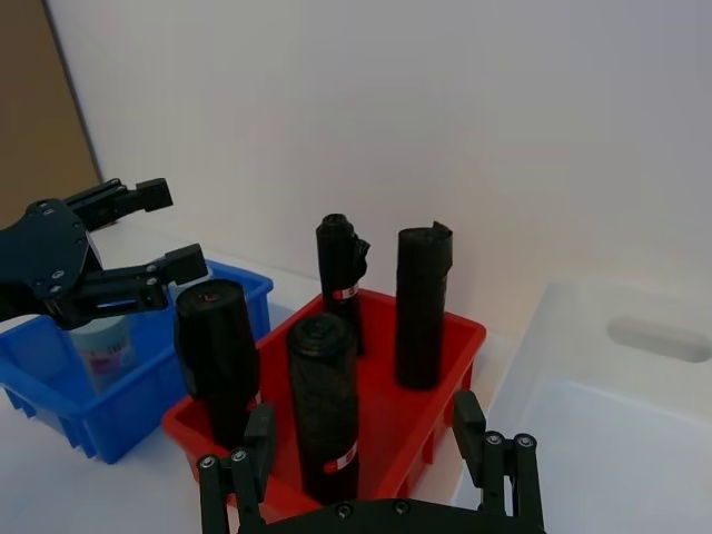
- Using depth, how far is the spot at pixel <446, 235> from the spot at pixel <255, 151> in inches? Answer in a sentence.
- I'd say 13.4 inches.
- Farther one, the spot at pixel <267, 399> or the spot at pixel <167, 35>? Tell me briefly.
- Probably the spot at pixel <167, 35>.
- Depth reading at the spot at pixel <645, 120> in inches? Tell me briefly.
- 14.3 inches.
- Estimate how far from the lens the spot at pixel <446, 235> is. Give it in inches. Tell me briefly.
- Close to 14.7 inches.
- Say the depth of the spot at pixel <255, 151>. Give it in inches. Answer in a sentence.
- The depth is 23.8 inches.
